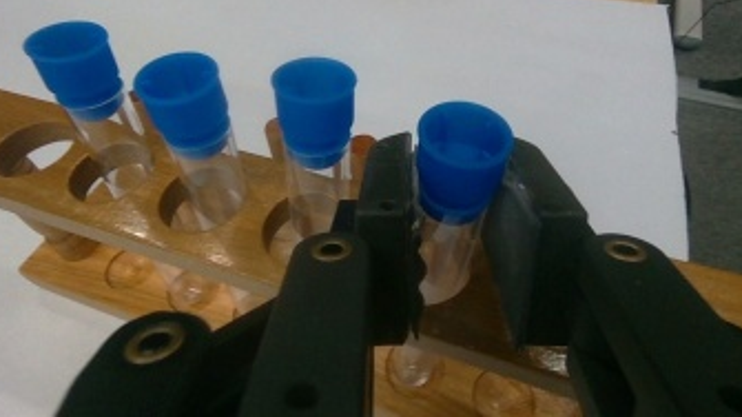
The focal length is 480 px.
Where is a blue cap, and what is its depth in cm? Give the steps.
Location: (466, 136)
Edges: (465, 103), (465, 220)
Apparent span = 220 - 103 = 117 px
True span: about 2.1 cm
Depth = focal length * true span / apparent span = 480 * 2.1 / 117 = 8.6 cm
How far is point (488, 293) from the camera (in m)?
0.10
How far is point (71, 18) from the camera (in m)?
0.34
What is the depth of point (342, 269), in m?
0.07
